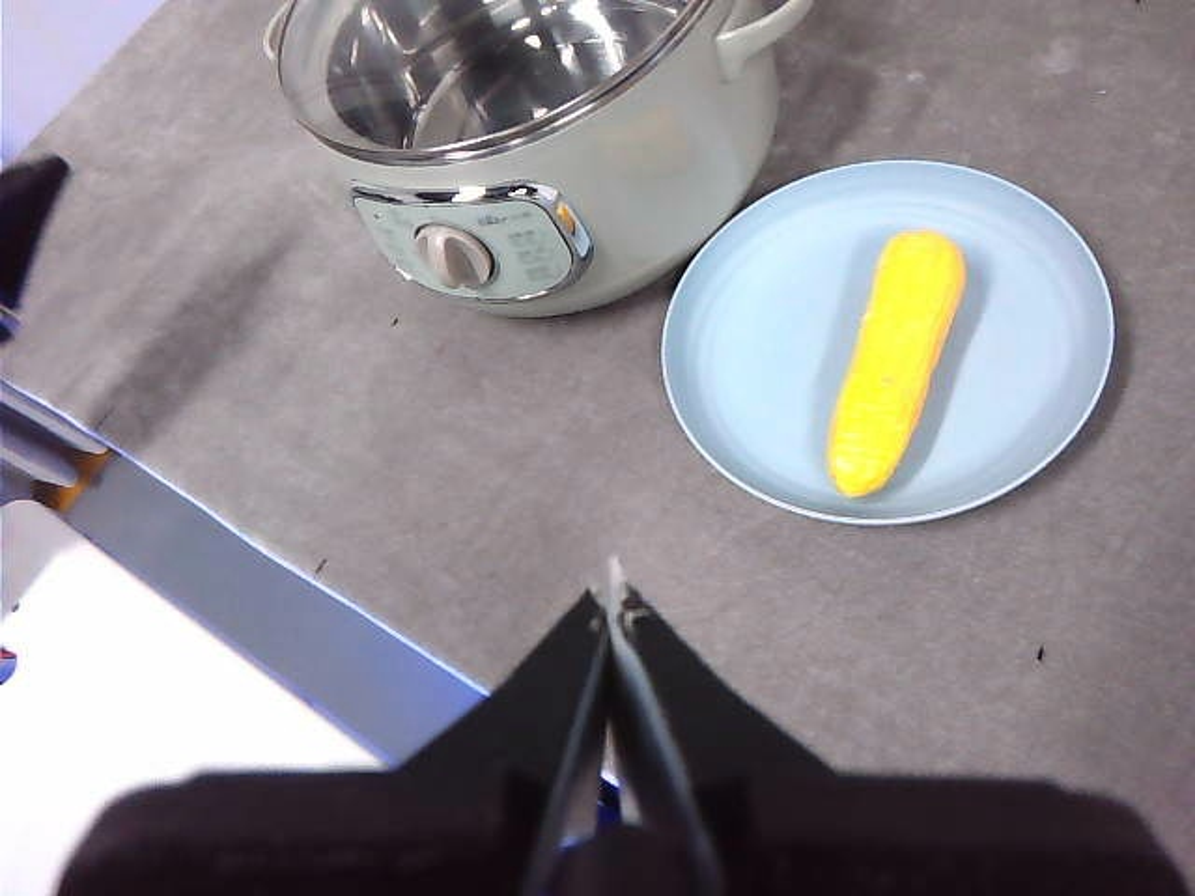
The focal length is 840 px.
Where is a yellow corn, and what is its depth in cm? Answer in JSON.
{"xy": [919, 284], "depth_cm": 37.8}
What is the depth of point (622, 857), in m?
0.064
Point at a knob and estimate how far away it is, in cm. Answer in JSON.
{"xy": [454, 252], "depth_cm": 40.1}
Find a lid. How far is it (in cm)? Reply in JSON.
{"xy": [400, 83], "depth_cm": 48.5}
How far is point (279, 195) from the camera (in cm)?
60.8
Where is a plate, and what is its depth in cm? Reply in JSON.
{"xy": [770, 299], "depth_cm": 44.1}
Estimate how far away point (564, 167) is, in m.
0.370
